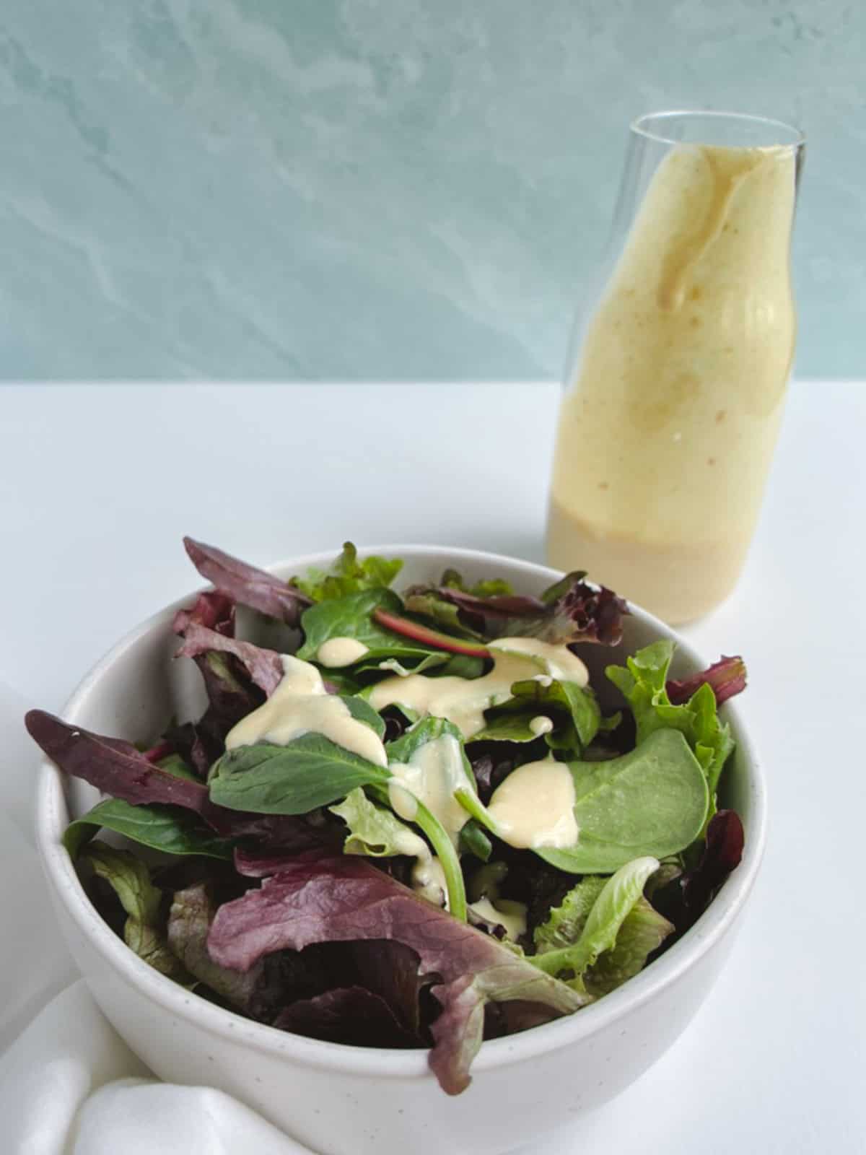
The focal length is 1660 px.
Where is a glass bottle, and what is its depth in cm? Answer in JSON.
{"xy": [679, 365], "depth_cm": 51.6}
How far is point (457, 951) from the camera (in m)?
0.35
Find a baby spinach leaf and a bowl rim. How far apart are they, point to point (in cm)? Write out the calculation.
Baby spinach leaf: at (290, 775), depth ≈ 37.6 cm
Bowl rim: at (392, 1058), depth ≈ 33.0 cm
Gap across the image ≈ 5.6 cm
Depth gap = 37.6 - 33.0 = 4.6 cm
Total distance = √(gap across the image² + depth gap²) = √(5.6² + 4.6²) = 7.2 cm
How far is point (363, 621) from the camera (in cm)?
45.2
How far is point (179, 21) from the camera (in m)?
0.72
